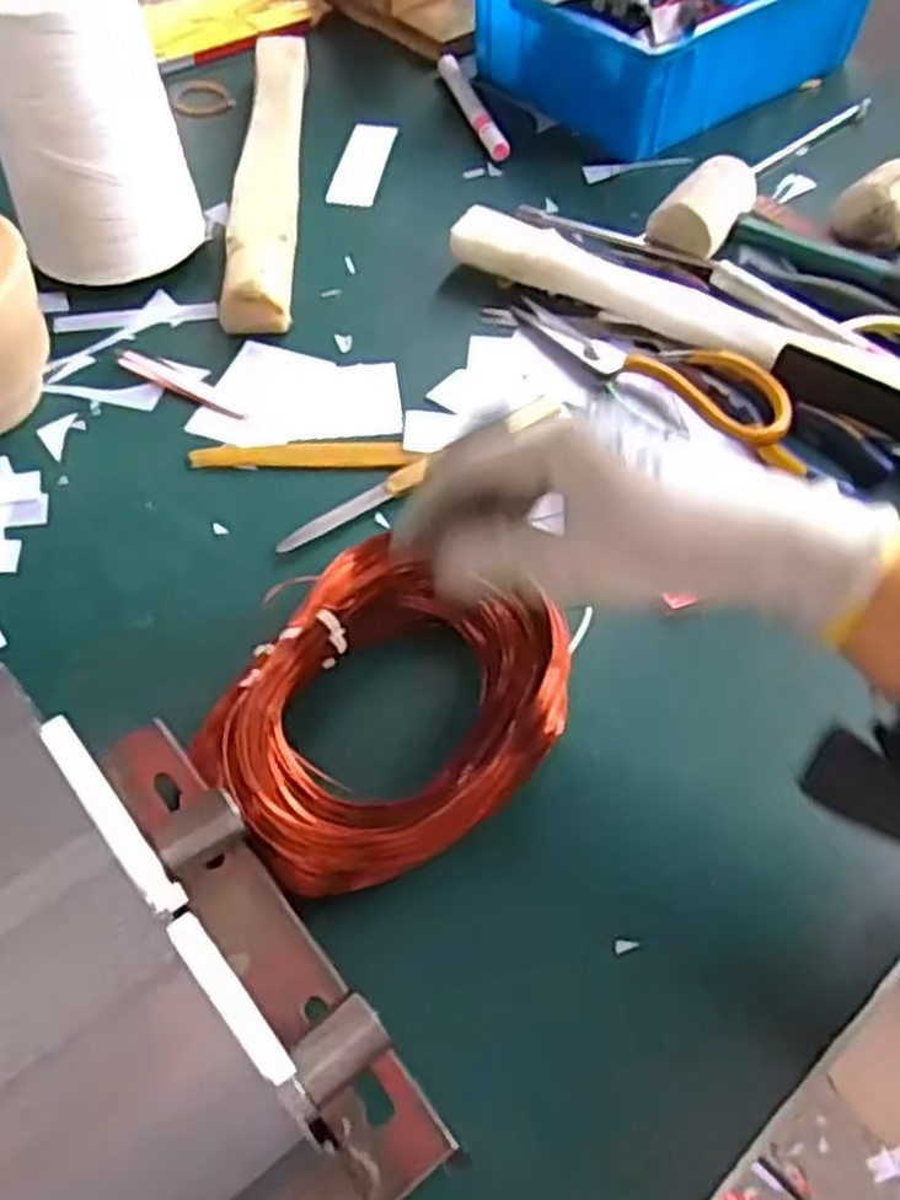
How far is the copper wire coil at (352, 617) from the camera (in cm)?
40.4
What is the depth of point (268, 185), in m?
0.643
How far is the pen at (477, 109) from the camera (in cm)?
73.4
